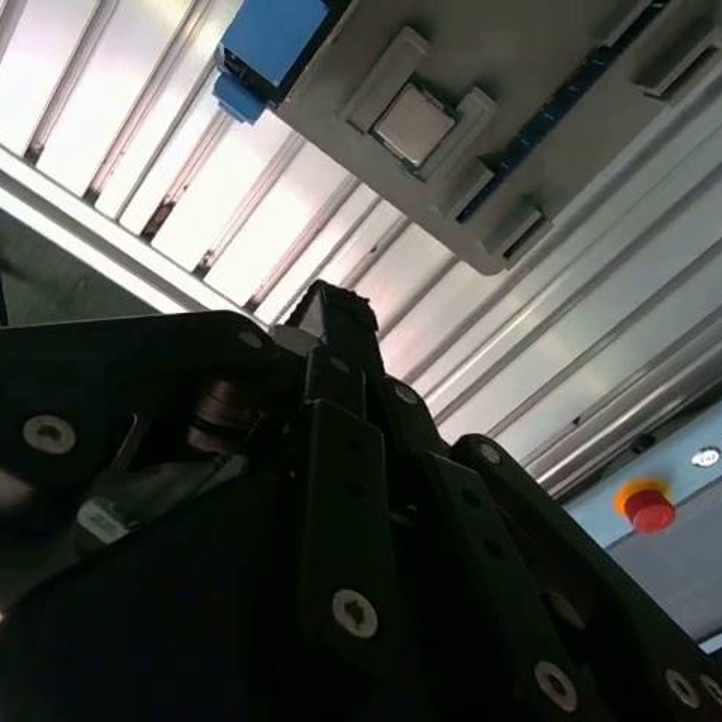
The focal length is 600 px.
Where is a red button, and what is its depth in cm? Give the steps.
Pixel: (649, 510)
Endpoints: (649, 491), (649, 533)
Size in pixels = 533 - 491 = 42 px
True size ≈ 2.8 cm
Distance = focal length × true size / size in pixels = 600 × 2.8 / 42 = 40.0 cm
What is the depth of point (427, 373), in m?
0.417
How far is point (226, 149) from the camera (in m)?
0.345
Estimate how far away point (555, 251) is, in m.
0.366
